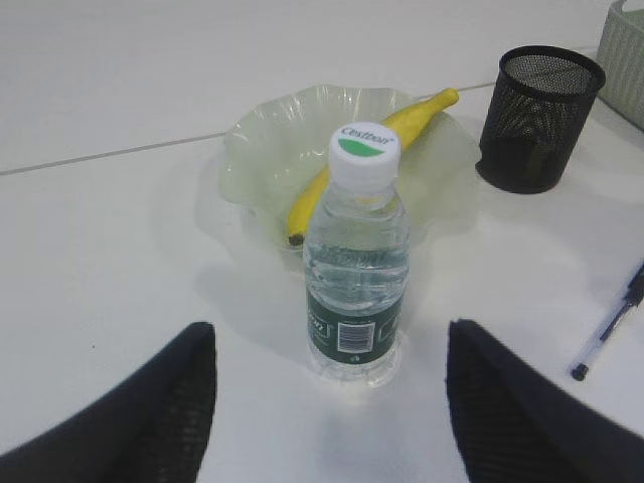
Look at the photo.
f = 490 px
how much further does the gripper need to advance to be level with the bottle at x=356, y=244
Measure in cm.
About 12.3 cm.
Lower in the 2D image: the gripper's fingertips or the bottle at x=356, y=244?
The gripper's fingertips.
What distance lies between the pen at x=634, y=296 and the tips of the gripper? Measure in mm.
About 339 mm.
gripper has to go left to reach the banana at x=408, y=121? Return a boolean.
False
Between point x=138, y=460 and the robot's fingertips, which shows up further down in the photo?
Point x=138, y=460.
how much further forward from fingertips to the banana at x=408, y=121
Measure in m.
About 0.340 m.
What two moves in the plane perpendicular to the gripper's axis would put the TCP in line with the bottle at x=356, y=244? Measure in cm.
Right: 1.4 cm, then down: 2.4 cm.
